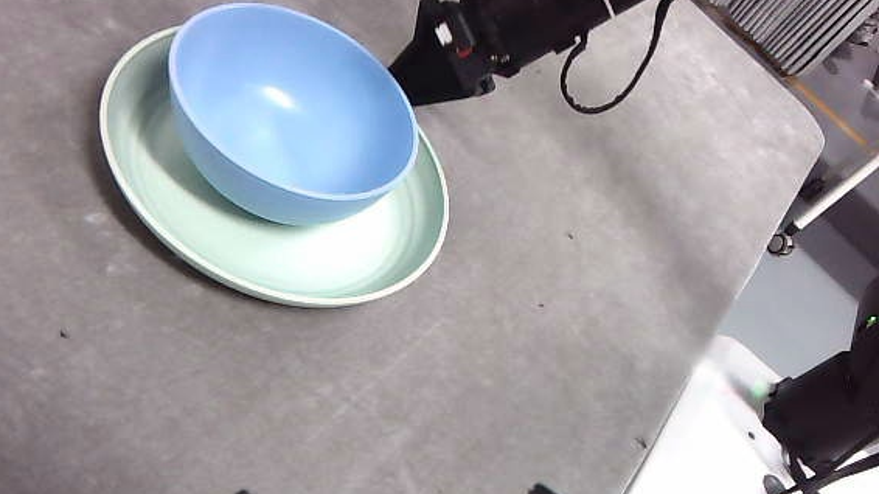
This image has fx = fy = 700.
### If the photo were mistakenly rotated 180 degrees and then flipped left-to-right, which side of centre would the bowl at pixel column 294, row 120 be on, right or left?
left

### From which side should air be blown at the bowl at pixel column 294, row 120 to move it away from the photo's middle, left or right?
right

